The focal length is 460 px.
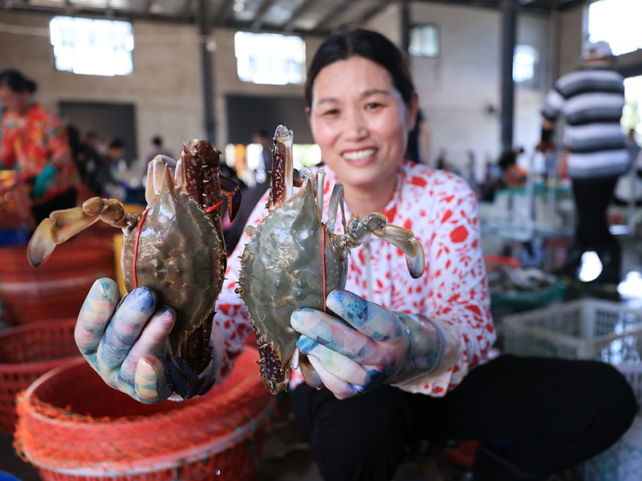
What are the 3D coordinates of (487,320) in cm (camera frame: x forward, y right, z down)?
(108, 40, 19)

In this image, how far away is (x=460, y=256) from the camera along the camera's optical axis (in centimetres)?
113

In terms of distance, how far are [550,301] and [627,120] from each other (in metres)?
13.3

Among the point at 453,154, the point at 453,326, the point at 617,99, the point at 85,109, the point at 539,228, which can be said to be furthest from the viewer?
the point at 453,154

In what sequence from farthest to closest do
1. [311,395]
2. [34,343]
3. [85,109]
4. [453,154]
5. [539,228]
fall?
[453,154]
[85,109]
[539,228]
[34,343]
[311,395]

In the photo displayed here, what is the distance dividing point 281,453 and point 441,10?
15305mm

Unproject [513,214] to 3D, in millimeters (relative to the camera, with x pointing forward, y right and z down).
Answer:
(7650, 3250, -441)

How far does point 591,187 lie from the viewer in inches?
125

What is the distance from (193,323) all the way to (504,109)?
1214 centimetres

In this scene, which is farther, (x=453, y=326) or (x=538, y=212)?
(x=538, y=212)

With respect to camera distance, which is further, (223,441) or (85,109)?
(85,109)

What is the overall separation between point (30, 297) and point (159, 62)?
1265 centimetres

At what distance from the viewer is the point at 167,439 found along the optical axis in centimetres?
112

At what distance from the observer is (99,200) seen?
0.74 m

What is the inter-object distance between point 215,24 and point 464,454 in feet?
48.3

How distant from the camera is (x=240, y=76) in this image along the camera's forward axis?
1414 centimetres

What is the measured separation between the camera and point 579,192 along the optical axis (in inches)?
128

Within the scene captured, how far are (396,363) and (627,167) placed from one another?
3.23 m

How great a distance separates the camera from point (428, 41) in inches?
571

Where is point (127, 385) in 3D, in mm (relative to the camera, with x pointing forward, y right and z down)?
(740, -310, 233)

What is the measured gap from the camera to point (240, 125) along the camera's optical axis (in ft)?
46.9

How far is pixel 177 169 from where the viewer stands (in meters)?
0.83

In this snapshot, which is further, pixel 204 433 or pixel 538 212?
pixel 538 212
